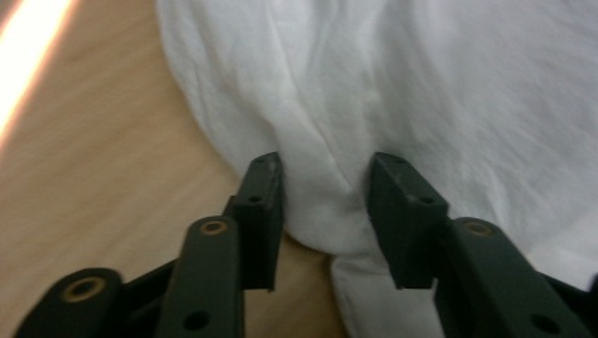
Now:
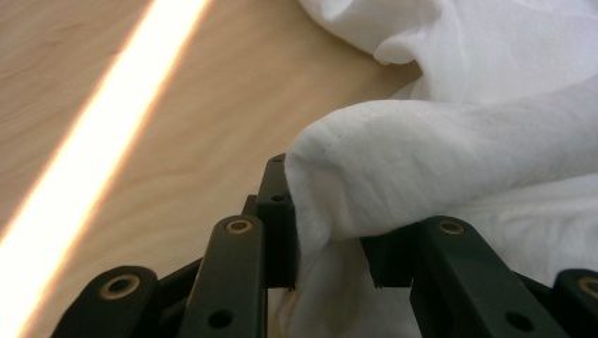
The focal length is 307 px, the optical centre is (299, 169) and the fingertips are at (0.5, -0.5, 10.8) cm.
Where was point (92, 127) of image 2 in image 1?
out of view
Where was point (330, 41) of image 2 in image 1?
[211, 157]
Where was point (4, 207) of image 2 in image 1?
out of view
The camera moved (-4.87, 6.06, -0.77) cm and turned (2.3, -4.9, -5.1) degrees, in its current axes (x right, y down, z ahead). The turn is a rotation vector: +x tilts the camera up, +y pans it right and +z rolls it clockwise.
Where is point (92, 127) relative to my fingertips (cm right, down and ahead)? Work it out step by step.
Match in image 1: out of view, so can't triangulate
Estimated depth ≈ 16.7 cm
Right of the camera = (x − centre x) × depth / focal length = (92 − 299) × 16.7 / 307 = -11.3 cm
Down from the camera = (y − centre y) × depth / focal length = (127 − 169) × 16.7 / 307 = -2.3 cm
Offset = (right, down, depth) − fingertips = (-11.3, -2.3, 16.7) − (0.5, -0.5, 10.8) = (-11.8, -1.8, 5.9) cm
Between the fingers? no
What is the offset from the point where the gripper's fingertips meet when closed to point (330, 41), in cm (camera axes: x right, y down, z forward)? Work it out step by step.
Match in image 1: (211, 157)
Lens distortion: small
With the camera's turn undone = (211, 157) rotated by (-2.3, 4.9, 5.1) degrees = (240, 163)
Shift in y = 163 − 41 = 122 px
Pixels from centre = 163 − 169 = -6 px
Depth = (focal length × move down − pixels from centre × move ahead) / shift = (307 × 6.06 − (-6) × (-0.77)) / 122 = (1860.42 − 4.62) / 122 = 1855.8 / 122 = 15.2 cm
Right of the camera = (x − centre x) × depth / focal length = (330 − 299) × 15.2 / 307 = 1.5 cm
Down from the camera = (y − centre y) × depth / focal length = (41 − 169) × 15.2 / 307 = -6.3 cm
Offset = (right, down, depth) − fingertips = (1.5, -6.3, 15.2) − (0.5, -0.5, 10.8) = (1.0, -5.8, 4.4) cm
Between the fingers? no
